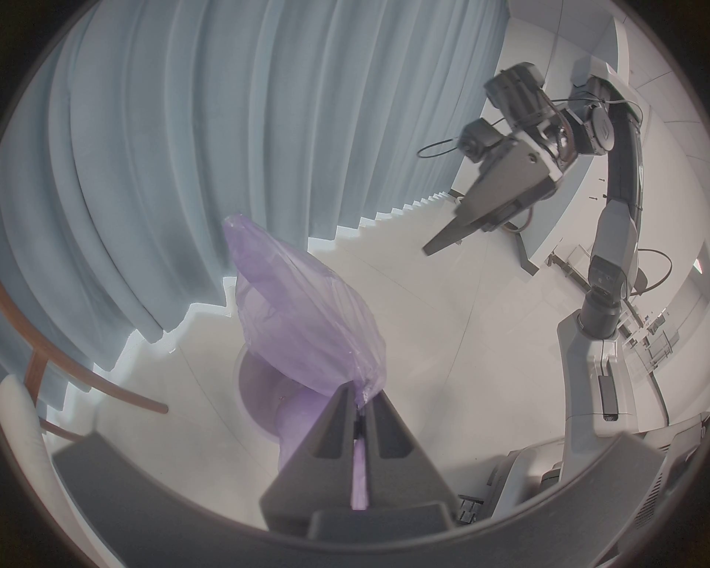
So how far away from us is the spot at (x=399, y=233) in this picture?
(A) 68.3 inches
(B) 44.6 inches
B

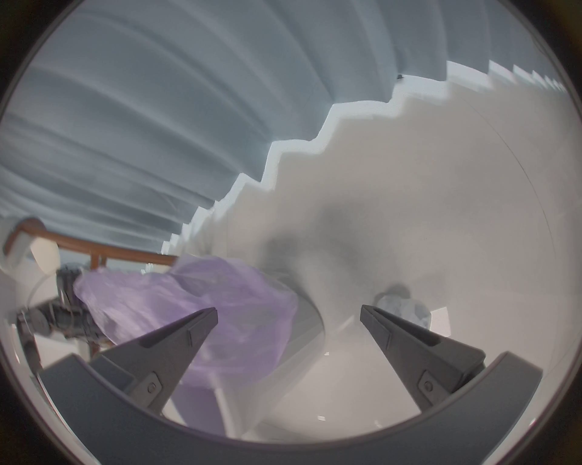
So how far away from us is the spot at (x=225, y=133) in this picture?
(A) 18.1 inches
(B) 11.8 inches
B

